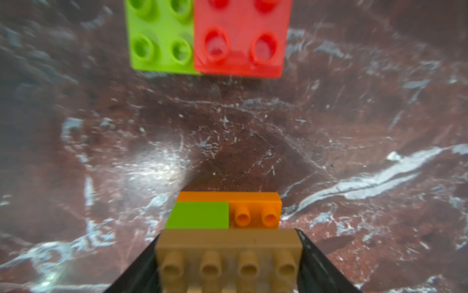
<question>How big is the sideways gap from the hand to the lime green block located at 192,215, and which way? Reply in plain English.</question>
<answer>From here, 2.1 centimetres to the left.</answer>
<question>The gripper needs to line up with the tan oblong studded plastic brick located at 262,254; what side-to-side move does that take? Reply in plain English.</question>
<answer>About 1.3 centimetres to the right, I think.</answer>
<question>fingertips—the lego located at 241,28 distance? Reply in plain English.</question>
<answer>Close to 9.5 centimetres.</answer>
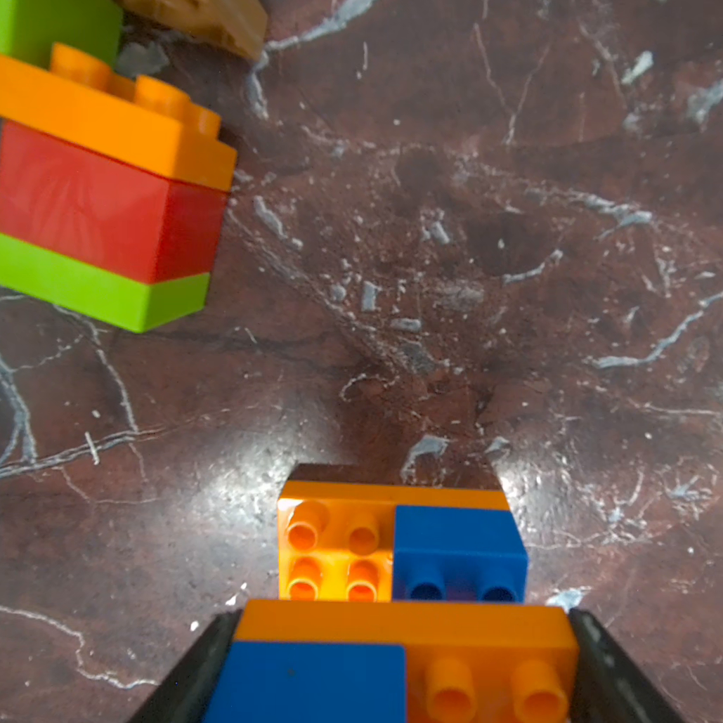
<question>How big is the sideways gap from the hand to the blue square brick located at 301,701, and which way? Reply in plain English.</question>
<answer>From here, 1.6 centimetres to the left.</answer>
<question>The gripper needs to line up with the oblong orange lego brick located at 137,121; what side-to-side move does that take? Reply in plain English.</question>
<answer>About 4.9 centimetres to the left, I think.</answer>
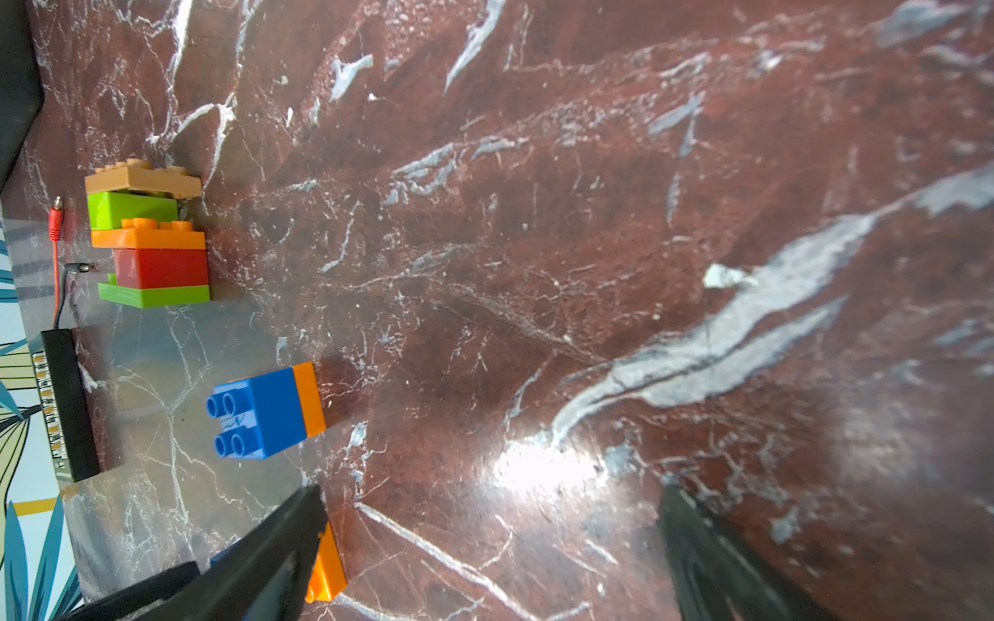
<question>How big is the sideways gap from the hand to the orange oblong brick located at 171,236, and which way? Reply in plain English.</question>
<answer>From here, 17.7 centimetres to the left.</answer>
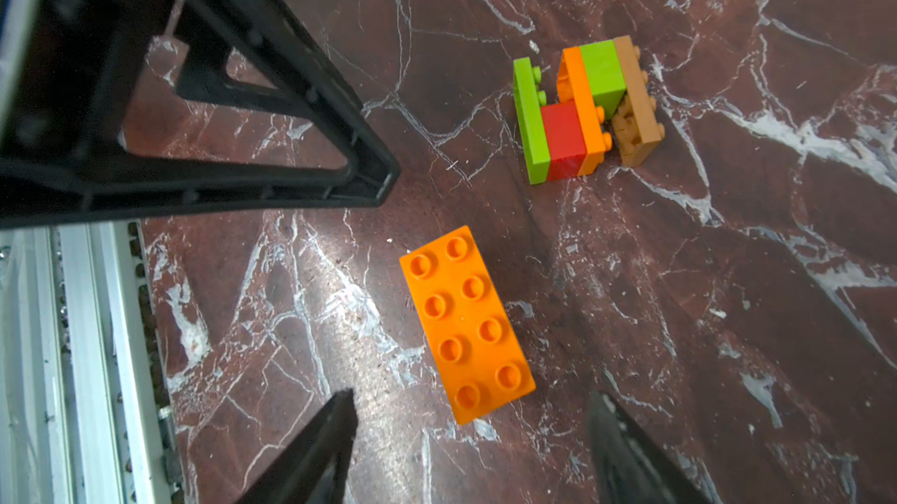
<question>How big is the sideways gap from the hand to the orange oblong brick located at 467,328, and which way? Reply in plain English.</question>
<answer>From here, 0.1 centimetres to the left.</answer>
